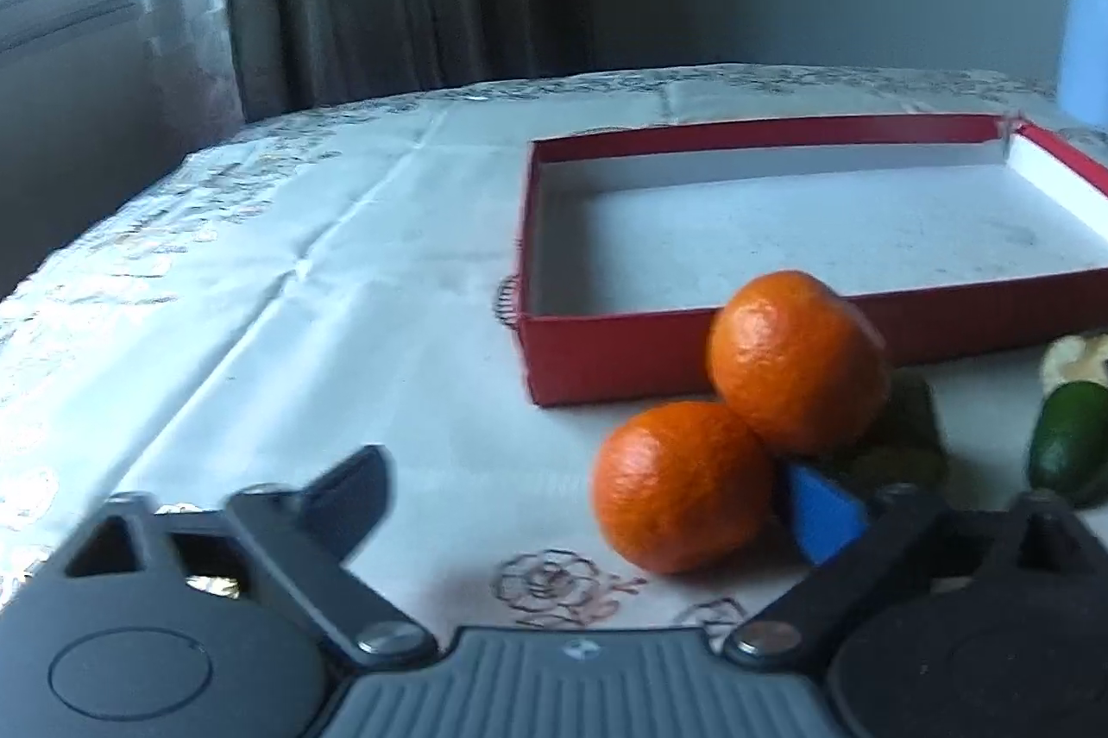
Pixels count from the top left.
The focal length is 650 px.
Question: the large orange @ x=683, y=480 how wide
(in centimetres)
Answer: approx. 4.0 centimetres

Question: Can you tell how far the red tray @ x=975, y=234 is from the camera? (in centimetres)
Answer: approx. 28.5 centimetres

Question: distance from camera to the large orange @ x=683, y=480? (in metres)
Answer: approx. 0.129 metres

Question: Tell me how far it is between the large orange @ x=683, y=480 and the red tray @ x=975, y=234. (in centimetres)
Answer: approx. 24.8 centimetres

